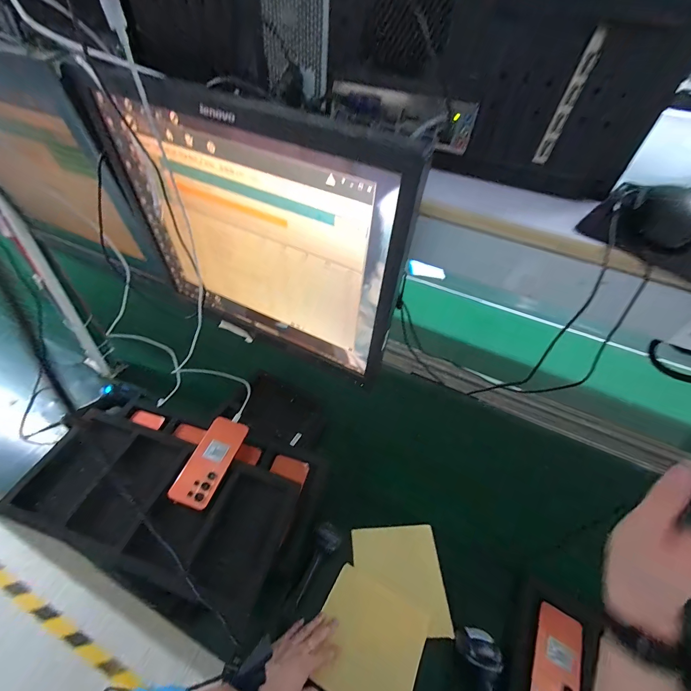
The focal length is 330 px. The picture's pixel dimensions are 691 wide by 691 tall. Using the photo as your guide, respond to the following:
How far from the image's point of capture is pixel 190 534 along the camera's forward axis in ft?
1.88

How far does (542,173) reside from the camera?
1.111 feet

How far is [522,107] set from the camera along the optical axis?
0.32m

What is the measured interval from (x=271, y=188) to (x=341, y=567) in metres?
0.70

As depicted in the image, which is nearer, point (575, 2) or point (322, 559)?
point (575, 2)

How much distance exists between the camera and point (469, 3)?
11.04 inches

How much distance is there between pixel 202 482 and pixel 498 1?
755mm

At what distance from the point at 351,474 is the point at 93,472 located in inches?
20.09

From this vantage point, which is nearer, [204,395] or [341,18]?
[341,18]

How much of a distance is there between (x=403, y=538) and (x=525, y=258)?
2.100 ft

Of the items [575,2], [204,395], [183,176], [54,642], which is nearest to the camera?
[575,2]

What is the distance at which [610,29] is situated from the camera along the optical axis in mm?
264

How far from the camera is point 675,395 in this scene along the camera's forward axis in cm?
45.9

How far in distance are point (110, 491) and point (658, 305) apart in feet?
2.76

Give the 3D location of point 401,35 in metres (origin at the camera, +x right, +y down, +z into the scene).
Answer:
(0.053, -0.294, 0.311)

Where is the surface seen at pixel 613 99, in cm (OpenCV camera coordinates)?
(23.6, -21.6, 28.8)

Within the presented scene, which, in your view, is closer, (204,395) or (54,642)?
(204,395)

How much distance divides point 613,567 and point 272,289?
17.60 inches

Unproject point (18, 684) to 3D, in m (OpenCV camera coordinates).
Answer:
(-1.012, 1.048, 1.014)

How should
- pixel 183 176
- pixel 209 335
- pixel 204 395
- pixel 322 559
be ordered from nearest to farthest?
pixel 183 176
pixel 322 559
pixel 204 395
pixel 209 335

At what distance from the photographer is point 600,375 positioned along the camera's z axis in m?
0.54

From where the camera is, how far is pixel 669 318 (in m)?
0.29

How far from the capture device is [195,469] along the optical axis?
628mm
